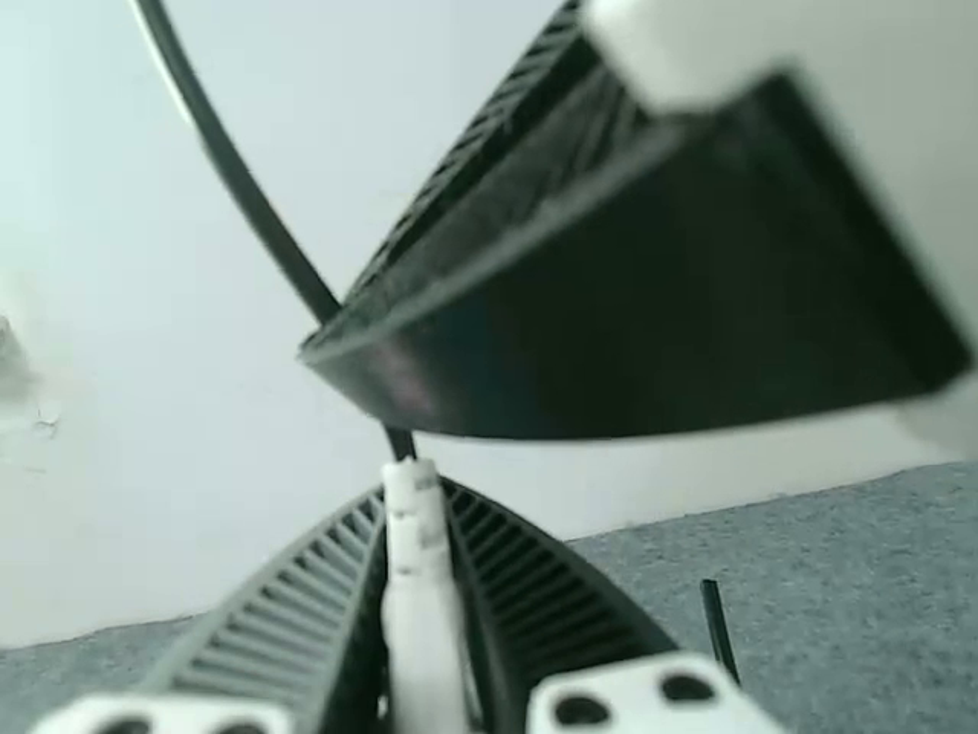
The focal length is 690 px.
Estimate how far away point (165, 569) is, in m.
0.570
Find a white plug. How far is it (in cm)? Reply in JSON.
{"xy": [416, 587], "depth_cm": 9.5}
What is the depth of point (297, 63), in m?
0.470
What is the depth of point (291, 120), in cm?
47.9
